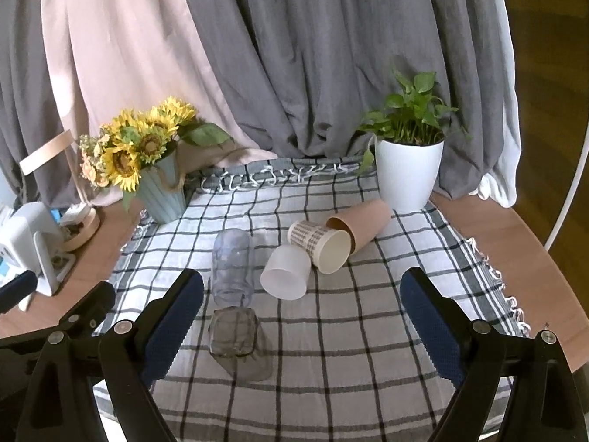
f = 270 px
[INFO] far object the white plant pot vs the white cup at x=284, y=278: the white plant pot
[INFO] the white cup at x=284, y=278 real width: 6.2 centimetres
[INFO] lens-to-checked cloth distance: 25.8 centimetres
